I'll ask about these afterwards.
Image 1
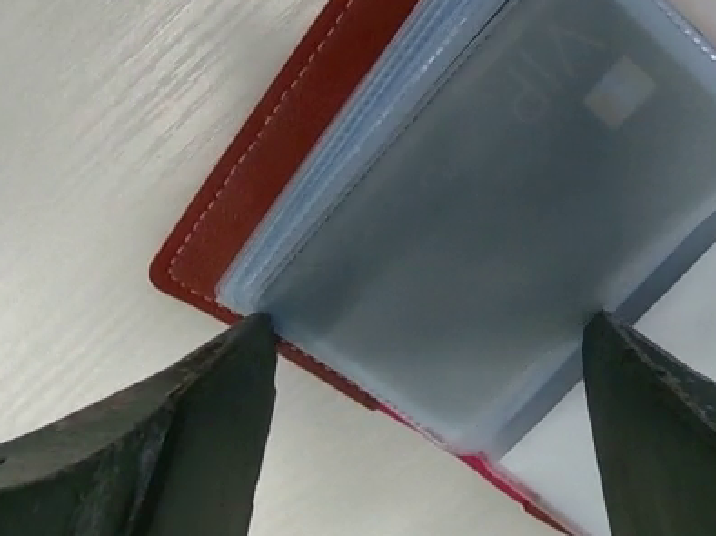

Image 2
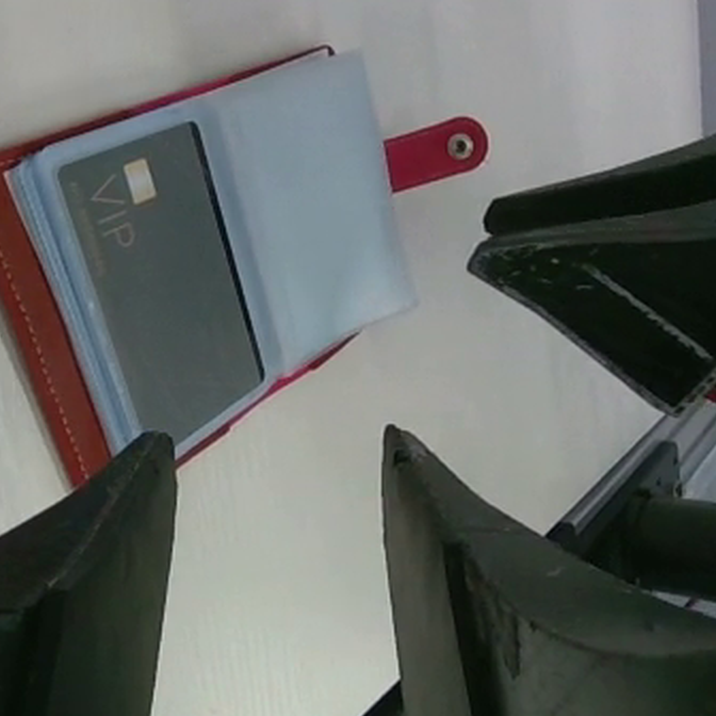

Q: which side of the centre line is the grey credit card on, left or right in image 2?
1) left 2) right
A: 1
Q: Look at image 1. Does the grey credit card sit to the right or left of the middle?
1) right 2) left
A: 1
